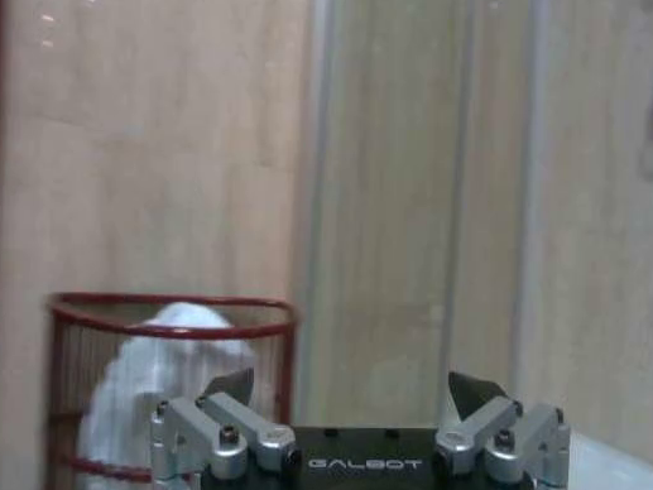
Which object, the spot at (582, 173) or the spot at (130, 205), has more distance to the camera?
=> spot at (582, 173)
Is the spot at (107, 294) at a shallower depth than the spot at (299, 197)? True or false?
=> True.
Give the depth of the spot at (341, 332) relative to the camera. (in centimeters) No need to be exact. Number only.
=> 88
I want to know how far the spot at (18, 400) is from the camera. (in centimeters) No need to be exact. Number only.
=> 60
